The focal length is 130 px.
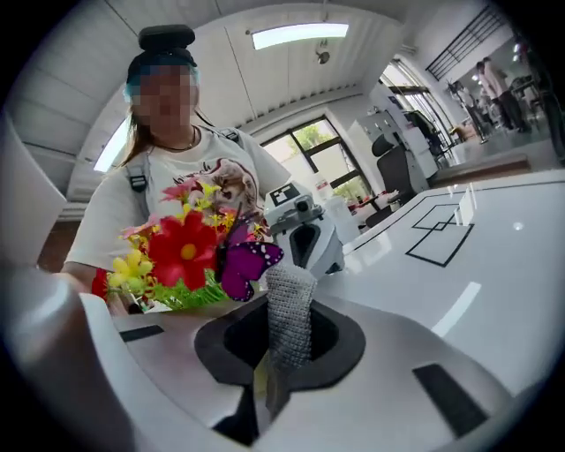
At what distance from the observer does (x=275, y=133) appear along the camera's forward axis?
2.645 m

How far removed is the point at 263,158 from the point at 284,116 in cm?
281.3

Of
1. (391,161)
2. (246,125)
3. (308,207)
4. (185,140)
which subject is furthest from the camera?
(246,125)

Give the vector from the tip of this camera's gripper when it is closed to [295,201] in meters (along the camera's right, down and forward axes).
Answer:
(0.025, -0.092, 0.118)

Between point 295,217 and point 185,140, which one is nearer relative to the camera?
point 295,217

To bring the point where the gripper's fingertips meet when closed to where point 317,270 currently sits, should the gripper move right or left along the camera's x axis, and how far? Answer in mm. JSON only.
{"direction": "right", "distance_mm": 45}

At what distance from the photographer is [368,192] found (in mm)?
2675

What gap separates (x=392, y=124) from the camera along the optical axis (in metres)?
1.789

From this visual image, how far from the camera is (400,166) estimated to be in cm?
104.7

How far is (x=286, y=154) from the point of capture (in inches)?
110.44

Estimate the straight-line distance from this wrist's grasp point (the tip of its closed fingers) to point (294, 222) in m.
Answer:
0.128

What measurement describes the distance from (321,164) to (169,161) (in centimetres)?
301.0

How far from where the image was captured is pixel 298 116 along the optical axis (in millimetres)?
2361

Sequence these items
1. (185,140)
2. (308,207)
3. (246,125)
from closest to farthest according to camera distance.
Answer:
(308,207), (185,140), (246,125)

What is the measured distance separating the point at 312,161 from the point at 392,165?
6.188ft

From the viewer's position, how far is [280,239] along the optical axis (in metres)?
0.208

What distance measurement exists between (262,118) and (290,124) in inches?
24.79

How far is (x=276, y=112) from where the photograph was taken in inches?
89.50

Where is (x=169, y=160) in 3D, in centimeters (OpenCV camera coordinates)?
(-28.9, -16.1, 25.2)

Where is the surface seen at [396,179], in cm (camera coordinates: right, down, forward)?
(119.1, -47.6, 112.8)

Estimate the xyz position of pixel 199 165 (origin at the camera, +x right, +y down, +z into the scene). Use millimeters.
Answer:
(-218, -152, 293)

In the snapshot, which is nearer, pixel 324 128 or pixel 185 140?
pixel 185 140

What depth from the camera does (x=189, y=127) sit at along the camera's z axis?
276 millimetres

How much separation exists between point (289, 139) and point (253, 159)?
2.984 metres

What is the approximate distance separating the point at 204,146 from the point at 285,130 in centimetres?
306.8

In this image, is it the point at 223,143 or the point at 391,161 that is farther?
the point at 391,161
